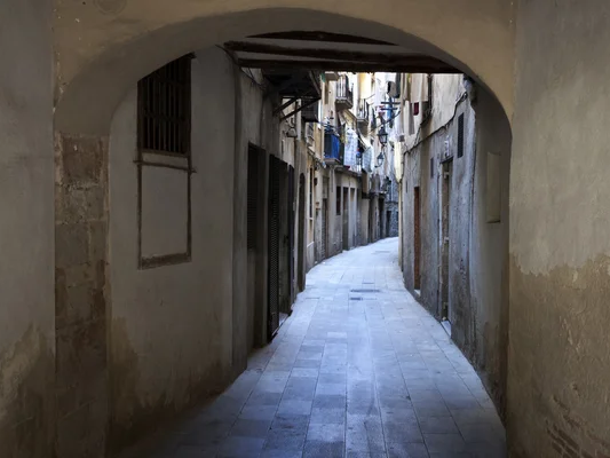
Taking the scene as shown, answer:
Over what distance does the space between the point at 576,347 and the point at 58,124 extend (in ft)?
9.96

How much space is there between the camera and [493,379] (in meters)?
6.02

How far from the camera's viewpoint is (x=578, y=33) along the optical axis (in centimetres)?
297

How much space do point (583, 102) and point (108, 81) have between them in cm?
276

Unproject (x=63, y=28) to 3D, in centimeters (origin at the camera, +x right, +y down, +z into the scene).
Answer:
(-140, -116, 375)

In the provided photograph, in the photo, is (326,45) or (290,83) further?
(290,83)

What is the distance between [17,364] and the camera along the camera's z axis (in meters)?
3.27

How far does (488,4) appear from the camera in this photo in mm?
3757

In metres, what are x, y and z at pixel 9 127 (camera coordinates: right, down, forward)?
(-1.43, -0.49, 3.15)

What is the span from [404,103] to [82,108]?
14.3 metres

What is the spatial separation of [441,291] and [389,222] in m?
38.9

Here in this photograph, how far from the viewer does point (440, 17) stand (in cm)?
379

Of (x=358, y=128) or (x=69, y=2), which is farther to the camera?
(x=358, y=128)

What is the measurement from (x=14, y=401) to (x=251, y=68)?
4982 millimetres

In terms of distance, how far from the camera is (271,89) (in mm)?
8942

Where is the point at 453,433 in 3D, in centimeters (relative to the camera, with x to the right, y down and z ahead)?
(121, 167, 525)

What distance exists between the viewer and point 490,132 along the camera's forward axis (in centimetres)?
623

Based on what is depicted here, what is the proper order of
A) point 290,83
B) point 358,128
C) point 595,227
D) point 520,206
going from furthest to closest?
point 358,128, point 290,83, point 520,206, point 595,227

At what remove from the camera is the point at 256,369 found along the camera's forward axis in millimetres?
7412

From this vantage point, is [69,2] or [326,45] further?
[326,45]

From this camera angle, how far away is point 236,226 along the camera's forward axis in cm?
690

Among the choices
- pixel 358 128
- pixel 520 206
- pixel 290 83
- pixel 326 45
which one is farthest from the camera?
pixel 358 128

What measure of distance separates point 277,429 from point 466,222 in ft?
12.3
